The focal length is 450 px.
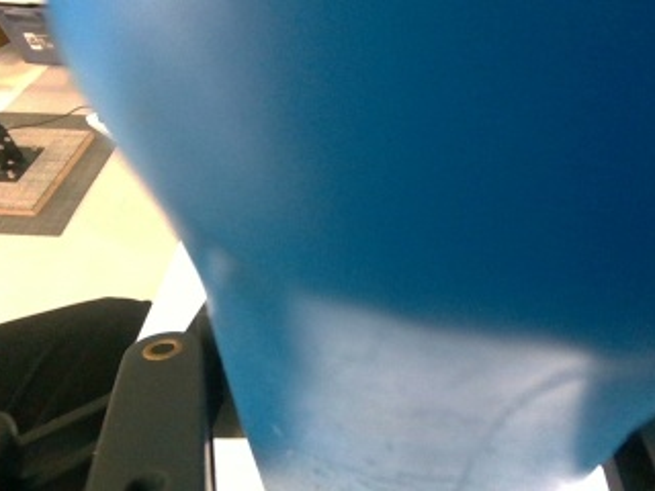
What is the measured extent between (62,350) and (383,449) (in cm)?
39.8

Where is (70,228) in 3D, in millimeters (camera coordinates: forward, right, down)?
(1358, -771, -52)

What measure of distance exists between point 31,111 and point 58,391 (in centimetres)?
183.9

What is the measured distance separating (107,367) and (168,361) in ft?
1.174

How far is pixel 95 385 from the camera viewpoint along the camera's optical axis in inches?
14.66

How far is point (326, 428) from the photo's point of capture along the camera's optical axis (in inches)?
2.73

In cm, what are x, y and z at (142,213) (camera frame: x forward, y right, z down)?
(140.8, -57.7, -9.9)

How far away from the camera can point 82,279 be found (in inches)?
48.32

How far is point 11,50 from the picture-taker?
2163 millimetres

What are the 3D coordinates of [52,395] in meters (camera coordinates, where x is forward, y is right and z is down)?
(0.357, -0.217, 0.119)

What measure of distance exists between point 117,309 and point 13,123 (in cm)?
171.5

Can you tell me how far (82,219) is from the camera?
4.549 ft

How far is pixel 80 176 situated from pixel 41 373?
1.346 meters

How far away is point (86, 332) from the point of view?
40.5 centimetres

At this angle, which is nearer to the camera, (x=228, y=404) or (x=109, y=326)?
(x=228, y=404)

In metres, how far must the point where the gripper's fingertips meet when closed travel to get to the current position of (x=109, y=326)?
0.377

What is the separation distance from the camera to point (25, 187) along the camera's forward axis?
1.472 meters

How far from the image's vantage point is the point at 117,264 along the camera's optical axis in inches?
49.78

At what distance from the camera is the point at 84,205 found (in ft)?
4.690

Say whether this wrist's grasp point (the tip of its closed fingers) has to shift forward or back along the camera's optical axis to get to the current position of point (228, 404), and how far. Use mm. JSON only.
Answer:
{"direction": "back", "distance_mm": 29}

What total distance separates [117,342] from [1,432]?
37.1 cm
